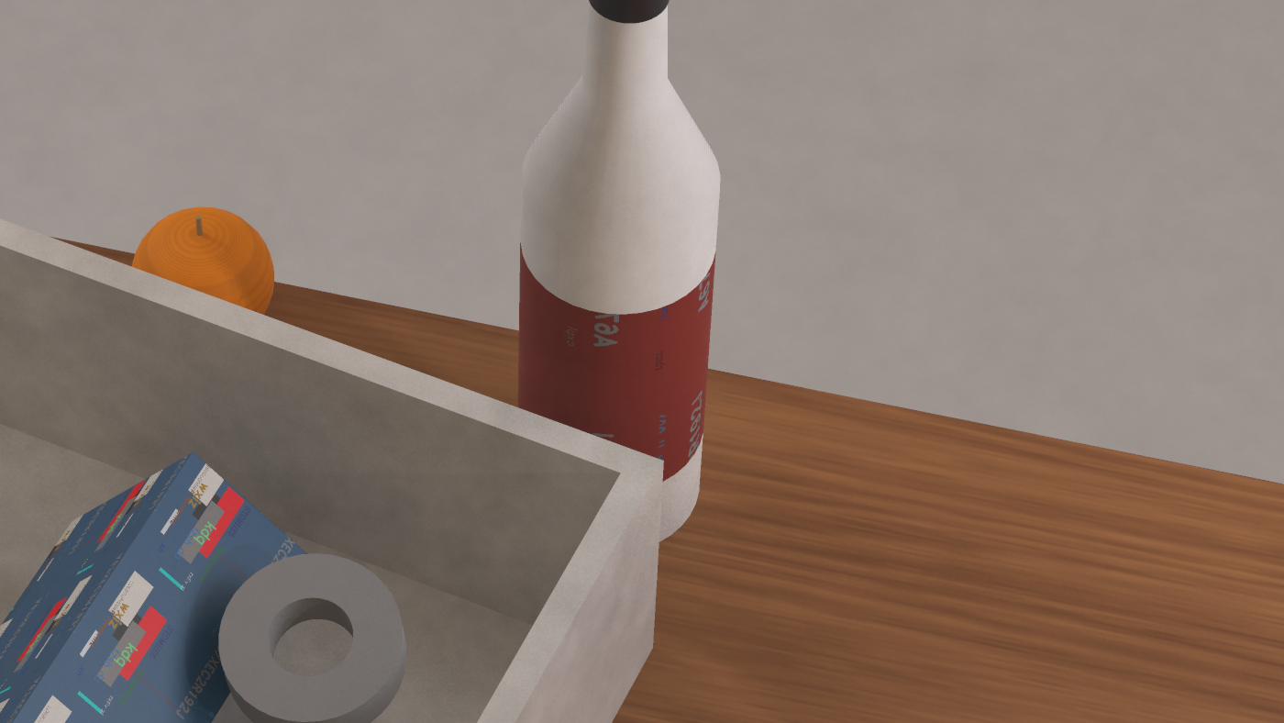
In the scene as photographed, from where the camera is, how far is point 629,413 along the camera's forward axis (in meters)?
1.64

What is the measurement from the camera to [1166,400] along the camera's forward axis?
9.814ft

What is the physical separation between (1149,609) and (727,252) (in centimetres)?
139.0

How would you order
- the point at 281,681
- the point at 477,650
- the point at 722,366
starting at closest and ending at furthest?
the point at 281,681 < the point at 477,650 < the point at 722,366

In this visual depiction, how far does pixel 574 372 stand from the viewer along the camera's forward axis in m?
1.62

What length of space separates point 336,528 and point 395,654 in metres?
0.15

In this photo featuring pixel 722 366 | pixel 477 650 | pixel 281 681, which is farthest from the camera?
pixel 722 366

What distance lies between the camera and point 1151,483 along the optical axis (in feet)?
5.71

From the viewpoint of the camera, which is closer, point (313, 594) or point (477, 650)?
point (313, 594)

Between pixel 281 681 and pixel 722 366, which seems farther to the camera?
pixel 722 366

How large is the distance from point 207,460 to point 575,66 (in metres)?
1.52

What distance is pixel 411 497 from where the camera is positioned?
65.01 inches

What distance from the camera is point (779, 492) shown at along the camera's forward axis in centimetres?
173.1

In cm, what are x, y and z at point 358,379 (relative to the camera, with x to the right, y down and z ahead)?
(-11.0, 0.7, 160.9)

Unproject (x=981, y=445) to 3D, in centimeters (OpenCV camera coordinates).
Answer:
(14.3, 3.5, 175.1)

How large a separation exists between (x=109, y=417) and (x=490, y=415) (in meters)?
0.19

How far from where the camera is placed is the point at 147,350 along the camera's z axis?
5.429 ft

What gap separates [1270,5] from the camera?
128.11 inches

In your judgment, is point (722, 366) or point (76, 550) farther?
point (722, 366)

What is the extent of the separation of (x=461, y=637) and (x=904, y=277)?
1.42 metres

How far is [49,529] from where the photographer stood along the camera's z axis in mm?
1703

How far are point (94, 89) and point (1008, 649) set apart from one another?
1.61 meters

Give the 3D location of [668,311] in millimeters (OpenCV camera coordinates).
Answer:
(10, -19, 1600)
